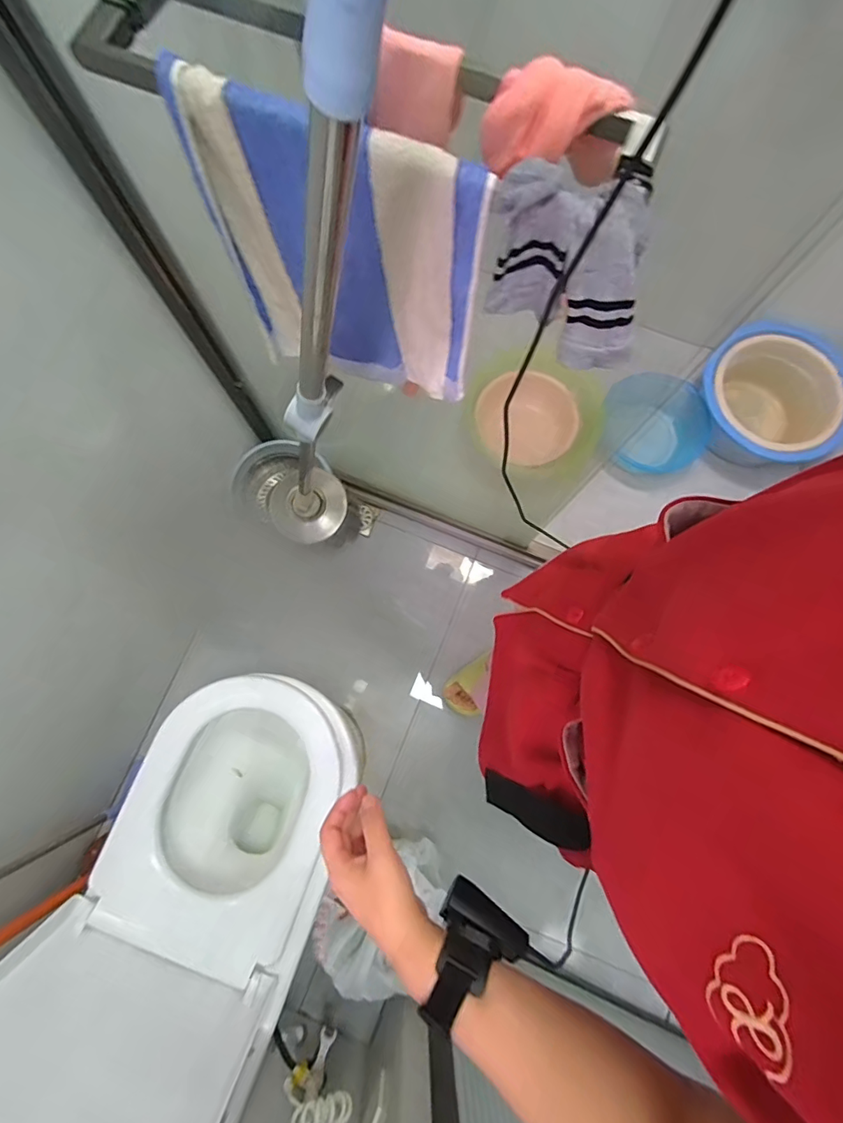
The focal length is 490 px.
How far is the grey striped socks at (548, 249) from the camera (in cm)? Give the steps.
Edges: (608, 183), (578, 371)
Physical size ≈ 15.0 cm
Size in the image = √((608 - 578)² + (371 - 183)²) = 190 px
Distance from the camera = focal length · physical size / size in the image = 490 · 15.0 / 190 = 38.7 cm
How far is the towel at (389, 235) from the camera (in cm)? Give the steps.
Edges: (158, 86), (491, 203)
Physical size ≈ 36.8 cm
Size in the image = √((491 - 158)² + (203 - 86)²) = 353 px
Distance from the camera = focal length · physical size / size in the image = 490 · 36.8 / 353 = 51.1 cm
